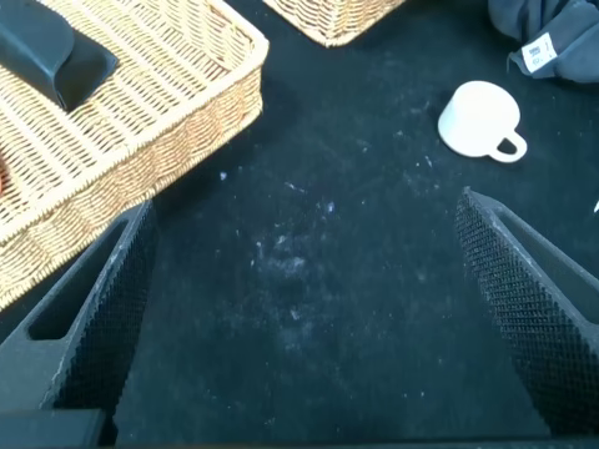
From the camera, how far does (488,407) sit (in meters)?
0.28

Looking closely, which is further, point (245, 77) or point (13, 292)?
point (245, 77)

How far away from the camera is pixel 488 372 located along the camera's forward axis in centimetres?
28.5

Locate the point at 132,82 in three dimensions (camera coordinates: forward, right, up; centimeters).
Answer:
(35.0, -14.9, 12.7)

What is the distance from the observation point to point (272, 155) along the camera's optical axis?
1.123 feet

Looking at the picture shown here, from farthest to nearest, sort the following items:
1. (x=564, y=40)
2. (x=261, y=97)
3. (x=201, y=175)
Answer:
(x=564, y=40)
(x=261, y=97)
(x=201, y=175)

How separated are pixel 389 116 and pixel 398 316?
0.18m

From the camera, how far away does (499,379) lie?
0.28 metres

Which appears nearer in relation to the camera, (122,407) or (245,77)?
(122,407)

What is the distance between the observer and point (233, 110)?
322 mm

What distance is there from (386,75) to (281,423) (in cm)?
32.1

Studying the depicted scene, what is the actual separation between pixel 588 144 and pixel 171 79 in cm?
38.7

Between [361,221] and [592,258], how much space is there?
0.19m

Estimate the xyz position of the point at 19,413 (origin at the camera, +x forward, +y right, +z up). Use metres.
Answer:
(0.058, -0.042, -0.029)

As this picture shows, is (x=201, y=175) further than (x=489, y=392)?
Yes

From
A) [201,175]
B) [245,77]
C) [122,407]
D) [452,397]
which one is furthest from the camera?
[201,175]

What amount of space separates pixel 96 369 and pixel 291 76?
352 millimetres

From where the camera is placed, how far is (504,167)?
363mm

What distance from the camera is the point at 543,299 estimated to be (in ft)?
0.31

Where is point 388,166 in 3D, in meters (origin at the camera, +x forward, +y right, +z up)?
(0.350, 0.076, 0.050)

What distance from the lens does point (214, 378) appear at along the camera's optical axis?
0.26 meters

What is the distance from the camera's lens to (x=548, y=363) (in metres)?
0.09

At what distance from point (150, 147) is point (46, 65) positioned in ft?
0.39
